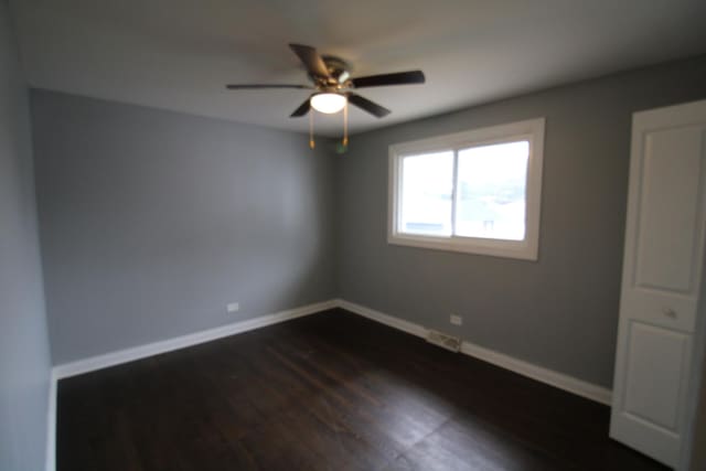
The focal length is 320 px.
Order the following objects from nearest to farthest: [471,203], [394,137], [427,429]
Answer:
1. [427,429]
2. [471,203]
3. [394,137]

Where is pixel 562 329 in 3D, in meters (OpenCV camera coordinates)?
(1.78, 0.80, 2.70)

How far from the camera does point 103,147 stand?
2.94 m

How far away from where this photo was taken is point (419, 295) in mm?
3787

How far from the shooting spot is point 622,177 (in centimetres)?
235

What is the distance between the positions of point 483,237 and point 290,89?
2304mm

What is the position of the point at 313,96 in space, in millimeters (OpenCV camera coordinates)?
(-266, -944, 2146)

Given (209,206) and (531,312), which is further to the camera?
(209,206)

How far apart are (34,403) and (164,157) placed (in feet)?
7.83

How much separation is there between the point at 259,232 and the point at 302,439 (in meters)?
2.53

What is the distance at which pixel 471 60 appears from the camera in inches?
84.2

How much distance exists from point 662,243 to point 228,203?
383 centimetres

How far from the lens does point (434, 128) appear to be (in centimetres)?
353

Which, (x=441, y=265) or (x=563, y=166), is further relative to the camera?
(x=441, y=265)

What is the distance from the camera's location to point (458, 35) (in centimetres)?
184

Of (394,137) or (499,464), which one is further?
(394,137)

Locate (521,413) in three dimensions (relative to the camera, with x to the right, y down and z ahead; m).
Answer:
(1.27, 1.34, 2.39)

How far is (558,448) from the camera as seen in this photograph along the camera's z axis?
204 centimetres

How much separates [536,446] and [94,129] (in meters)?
4.34

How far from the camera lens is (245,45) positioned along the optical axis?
6.38 ft

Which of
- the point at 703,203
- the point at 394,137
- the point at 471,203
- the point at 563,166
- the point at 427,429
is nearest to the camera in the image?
the point at 703,203

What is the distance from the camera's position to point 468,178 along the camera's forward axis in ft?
11.0

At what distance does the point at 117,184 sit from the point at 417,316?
3.47 metres
